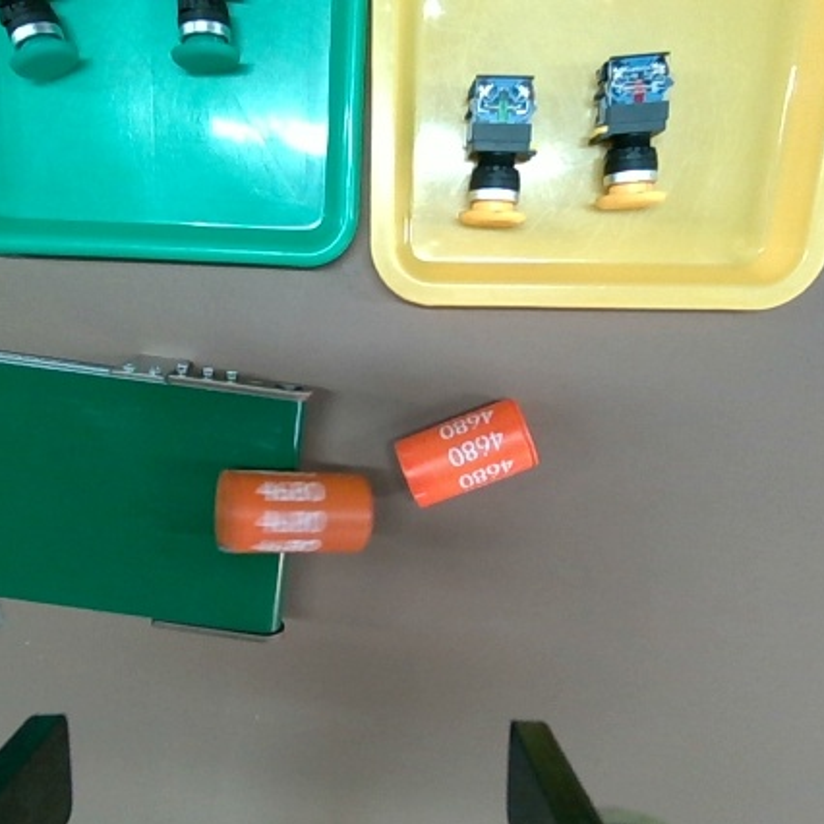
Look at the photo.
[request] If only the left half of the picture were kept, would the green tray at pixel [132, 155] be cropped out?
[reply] no
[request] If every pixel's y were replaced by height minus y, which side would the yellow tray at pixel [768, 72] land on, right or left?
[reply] right
